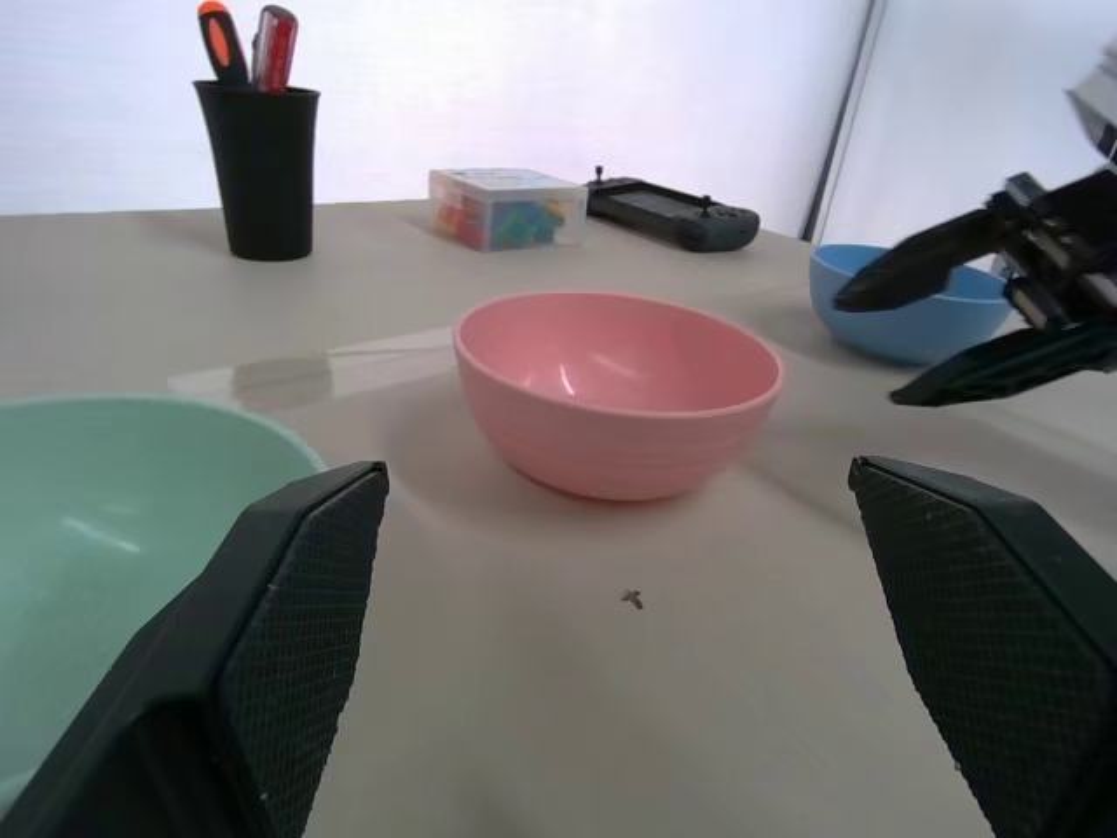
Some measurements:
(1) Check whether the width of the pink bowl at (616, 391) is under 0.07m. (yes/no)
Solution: No
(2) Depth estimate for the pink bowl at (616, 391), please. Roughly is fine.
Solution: The depth is 35cm.
